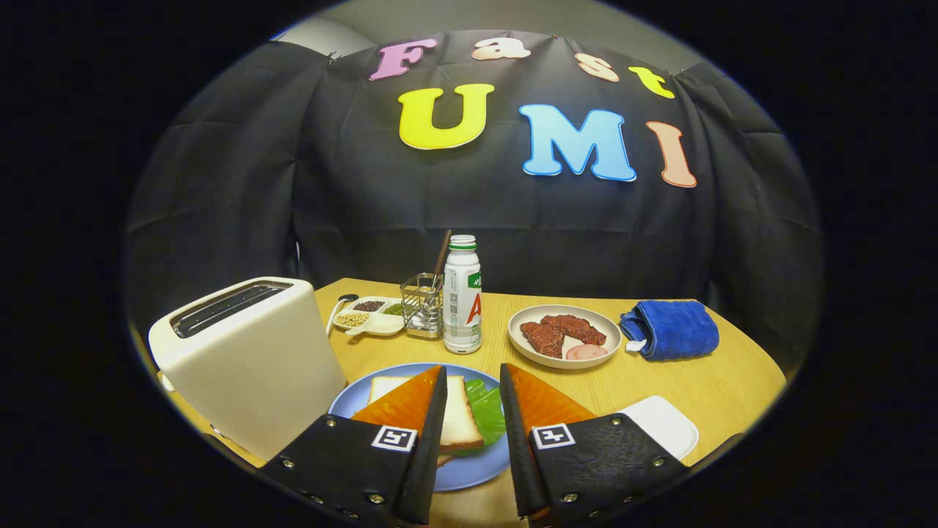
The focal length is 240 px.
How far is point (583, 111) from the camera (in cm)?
54.0
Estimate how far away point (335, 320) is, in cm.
41.4
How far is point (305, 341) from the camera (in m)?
0.180
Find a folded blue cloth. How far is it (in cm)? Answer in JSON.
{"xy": [670, 330], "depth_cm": 29.3}
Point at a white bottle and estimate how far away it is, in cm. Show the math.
Pixel: (462, 301)
Edge pixels: (442, 294), (480, 294)
Span in pixels = 480 − 442 = 38 px
Actual span ≈ 5.4 cm
Depth = focal length × actual span / span in pixels = 240 × 5.4 / 38 = 34.1 cm
